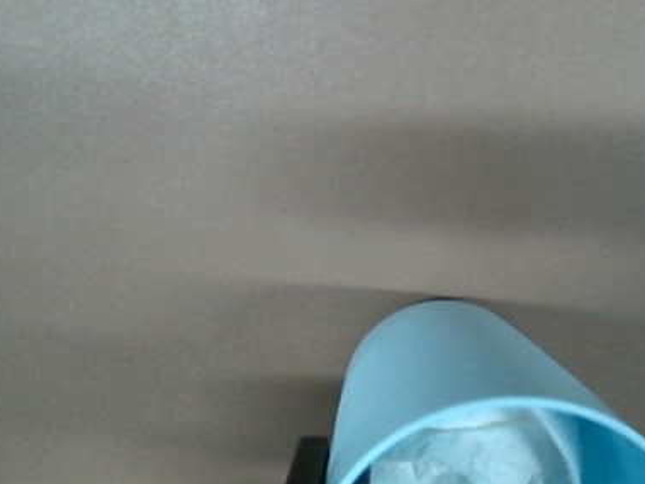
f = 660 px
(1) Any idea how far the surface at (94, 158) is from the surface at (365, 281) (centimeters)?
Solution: 8.7 centimeters.
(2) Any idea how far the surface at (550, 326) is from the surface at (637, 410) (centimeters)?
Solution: 3.9 centimeters.
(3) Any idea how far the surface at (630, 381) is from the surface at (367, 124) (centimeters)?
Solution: 11.2 centimeters.
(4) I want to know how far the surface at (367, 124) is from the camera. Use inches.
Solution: 7.4 inches.
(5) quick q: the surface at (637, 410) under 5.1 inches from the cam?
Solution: No.
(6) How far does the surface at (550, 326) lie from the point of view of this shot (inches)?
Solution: 7.6 inches.
